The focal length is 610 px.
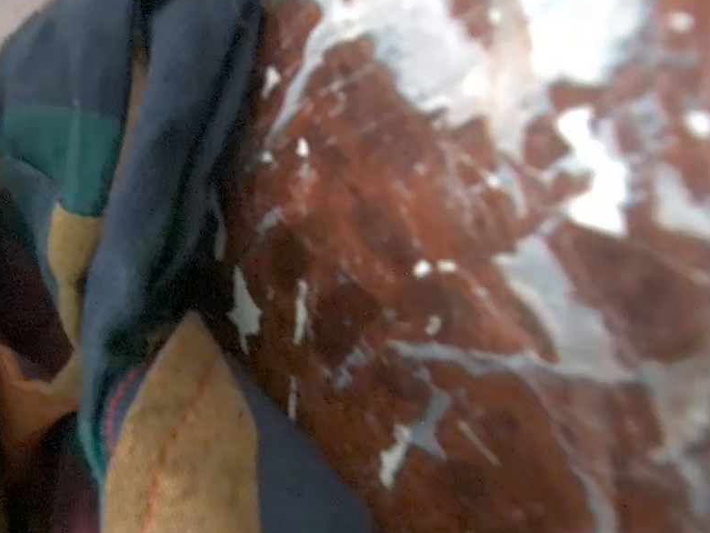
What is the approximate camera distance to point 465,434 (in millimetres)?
80

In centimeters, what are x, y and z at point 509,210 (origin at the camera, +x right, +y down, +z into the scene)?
(1.7, -0.6, 7.6)

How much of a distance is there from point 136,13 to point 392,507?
8.4 cm

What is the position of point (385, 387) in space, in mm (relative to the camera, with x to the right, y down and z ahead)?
(4, 17, 89)

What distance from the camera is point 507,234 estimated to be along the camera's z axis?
0.249ft

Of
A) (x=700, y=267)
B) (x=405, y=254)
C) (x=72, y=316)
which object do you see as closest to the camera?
(x=700, y=267)

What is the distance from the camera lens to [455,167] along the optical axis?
0.08 m

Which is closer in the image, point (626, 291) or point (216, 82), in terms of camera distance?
point (626, 291)

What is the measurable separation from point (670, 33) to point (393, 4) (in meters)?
0.04

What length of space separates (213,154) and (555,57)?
5.5 cm

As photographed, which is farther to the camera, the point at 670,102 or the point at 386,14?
the point at 386,14

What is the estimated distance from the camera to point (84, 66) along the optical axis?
10.3 cm

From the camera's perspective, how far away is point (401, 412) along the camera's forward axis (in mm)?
87

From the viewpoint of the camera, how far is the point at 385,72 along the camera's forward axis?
88 millimetres

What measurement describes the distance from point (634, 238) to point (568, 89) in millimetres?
16

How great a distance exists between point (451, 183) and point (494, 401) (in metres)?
0.03

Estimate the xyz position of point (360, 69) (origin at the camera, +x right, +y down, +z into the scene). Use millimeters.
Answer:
(0, -26, 92)

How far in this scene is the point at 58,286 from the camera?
10.7 centimetres

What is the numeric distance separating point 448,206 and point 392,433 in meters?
0.03

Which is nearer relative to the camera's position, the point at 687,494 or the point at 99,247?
the point at 687,494

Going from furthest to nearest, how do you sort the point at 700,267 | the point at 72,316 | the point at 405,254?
1. the point at 72,316
2. the point at 405,254
3. the point at 700,267

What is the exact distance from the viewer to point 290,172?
103mm

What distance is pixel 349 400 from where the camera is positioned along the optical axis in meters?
0.10
